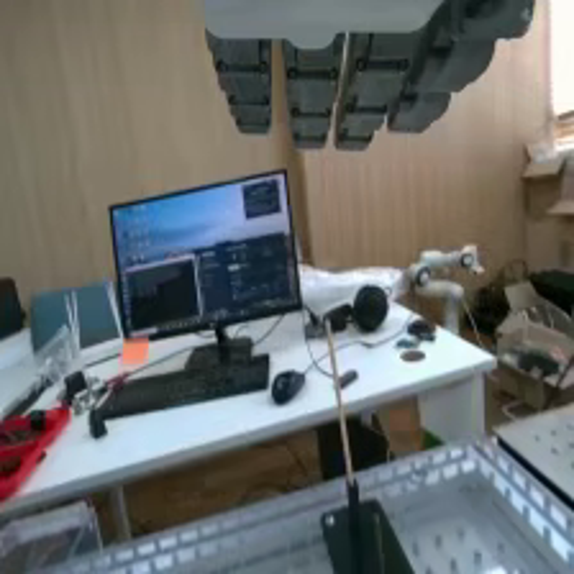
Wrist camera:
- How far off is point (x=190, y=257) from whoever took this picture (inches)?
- 42.2 inches, roughly.
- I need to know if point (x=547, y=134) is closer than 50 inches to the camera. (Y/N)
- N
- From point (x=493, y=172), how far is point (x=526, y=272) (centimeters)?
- I get 74.7 centimeters.
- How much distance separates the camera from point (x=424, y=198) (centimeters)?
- Point (x=424, y=198) sits about 295.9 centimeters away.
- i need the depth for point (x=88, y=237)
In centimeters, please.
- I'd say 264.5 centimeters.
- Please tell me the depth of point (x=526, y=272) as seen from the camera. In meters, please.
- 3.121 meters from the camera.
